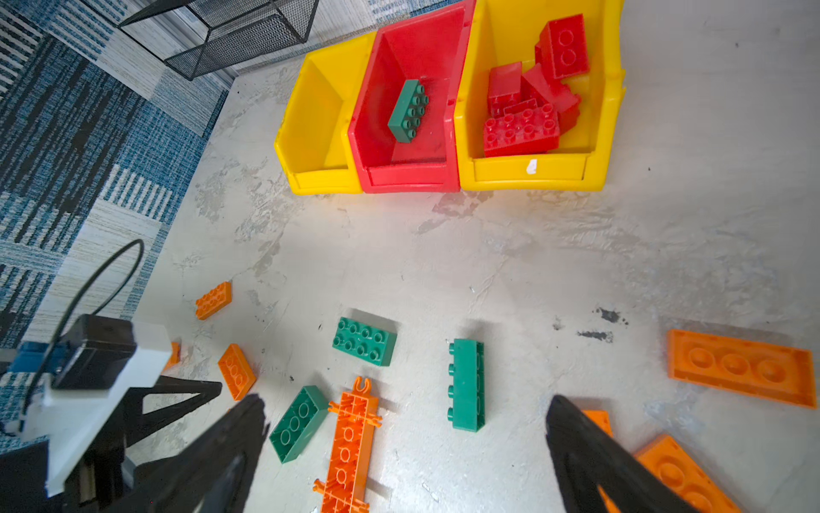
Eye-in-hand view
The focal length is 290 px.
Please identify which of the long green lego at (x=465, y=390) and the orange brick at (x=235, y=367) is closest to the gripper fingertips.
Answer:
long green lego
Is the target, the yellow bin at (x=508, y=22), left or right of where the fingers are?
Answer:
right
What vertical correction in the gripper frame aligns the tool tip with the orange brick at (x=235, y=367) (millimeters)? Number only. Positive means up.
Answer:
-208
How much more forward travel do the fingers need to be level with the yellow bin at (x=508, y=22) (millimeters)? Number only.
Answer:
302
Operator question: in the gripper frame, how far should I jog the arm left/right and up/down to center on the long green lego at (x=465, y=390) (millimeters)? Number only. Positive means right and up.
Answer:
(50, -107)
